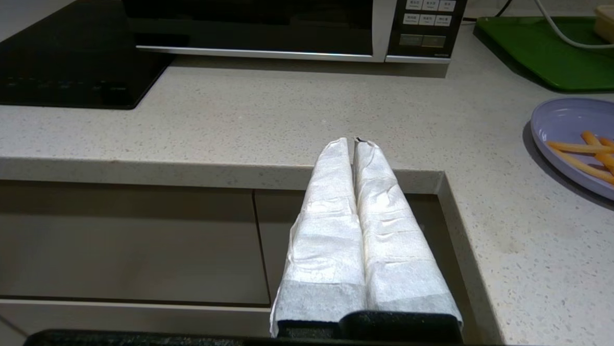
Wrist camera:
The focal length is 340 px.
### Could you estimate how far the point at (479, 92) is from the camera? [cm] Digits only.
47.2

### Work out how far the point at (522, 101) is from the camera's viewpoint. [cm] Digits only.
45.7

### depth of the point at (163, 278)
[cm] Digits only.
59.2

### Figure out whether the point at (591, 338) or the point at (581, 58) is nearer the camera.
point at (591, 338)

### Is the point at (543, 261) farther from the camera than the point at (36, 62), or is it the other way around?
point at (36, 62)

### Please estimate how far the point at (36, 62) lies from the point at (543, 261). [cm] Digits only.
73.0

